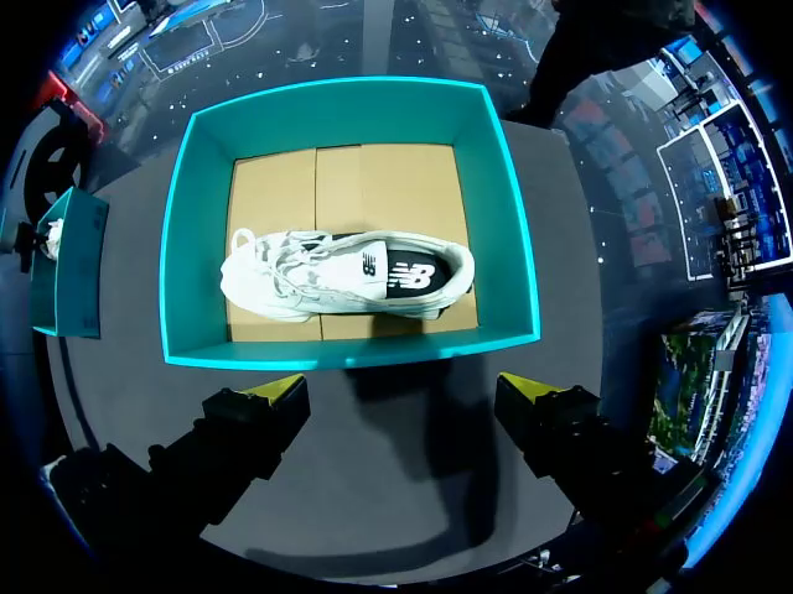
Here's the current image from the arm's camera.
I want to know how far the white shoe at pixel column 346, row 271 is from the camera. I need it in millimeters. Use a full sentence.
The white shoe at pixel column 346, row 271 is at a depth of 240 mm.
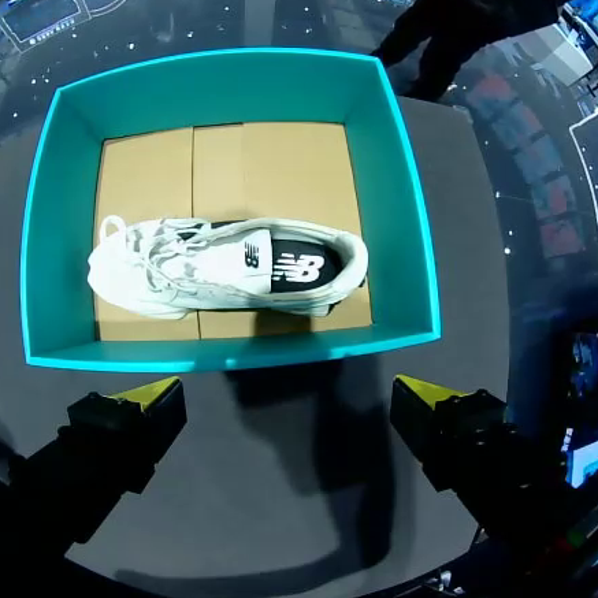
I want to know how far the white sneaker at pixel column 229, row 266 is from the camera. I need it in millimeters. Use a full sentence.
The white sneaker at pixel column 229, row 266 is at a depth of 240 mm.
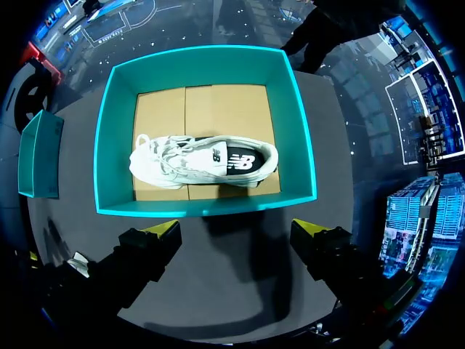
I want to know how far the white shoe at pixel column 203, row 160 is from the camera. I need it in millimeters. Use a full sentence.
The white shoe at pixel column 203, row 160 is at a depth of 240 mm.
